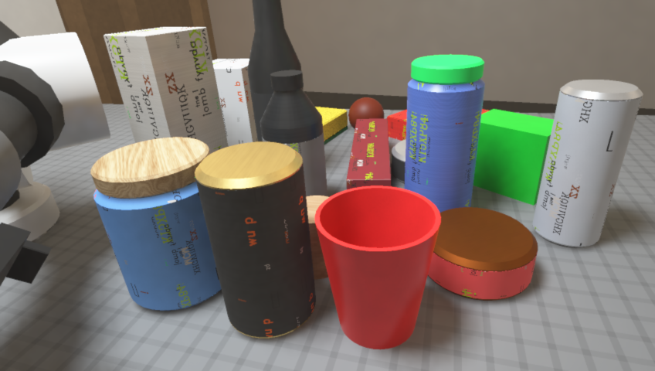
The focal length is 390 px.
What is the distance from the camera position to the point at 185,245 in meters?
0.274

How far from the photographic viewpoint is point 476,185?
0.447 meters

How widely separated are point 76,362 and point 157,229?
10.4 centimetres

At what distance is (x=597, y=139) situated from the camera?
290 millimetres

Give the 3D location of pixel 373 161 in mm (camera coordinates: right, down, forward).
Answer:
(49, -25, 419)

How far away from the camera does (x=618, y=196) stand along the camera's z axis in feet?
1.342

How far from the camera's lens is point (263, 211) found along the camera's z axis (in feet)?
0.728

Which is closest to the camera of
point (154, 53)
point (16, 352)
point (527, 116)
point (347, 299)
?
point (347, 299)

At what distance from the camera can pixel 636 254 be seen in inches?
12.79

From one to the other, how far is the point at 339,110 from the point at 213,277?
40.7 centimetres

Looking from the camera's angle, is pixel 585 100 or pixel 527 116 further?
pixel 527 116

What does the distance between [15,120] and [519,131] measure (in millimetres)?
420

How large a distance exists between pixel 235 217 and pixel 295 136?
15.4 centimetres

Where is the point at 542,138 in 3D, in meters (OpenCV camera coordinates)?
(0.206, -0.045, 0.374)

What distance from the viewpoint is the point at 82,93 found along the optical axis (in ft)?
1.067

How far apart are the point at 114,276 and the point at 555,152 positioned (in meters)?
0.386

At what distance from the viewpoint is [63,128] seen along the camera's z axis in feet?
1.084

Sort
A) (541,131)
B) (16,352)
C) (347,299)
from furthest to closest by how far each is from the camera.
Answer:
(541,131) > (16,352) > (347,299)

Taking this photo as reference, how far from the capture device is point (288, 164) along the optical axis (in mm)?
229

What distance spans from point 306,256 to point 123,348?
14.2cm

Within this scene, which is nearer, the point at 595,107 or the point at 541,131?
the point at 595,107

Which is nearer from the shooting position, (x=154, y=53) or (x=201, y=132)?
(x=154, y=53)

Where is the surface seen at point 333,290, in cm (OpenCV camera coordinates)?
(0.4, 6.7, 25.2)
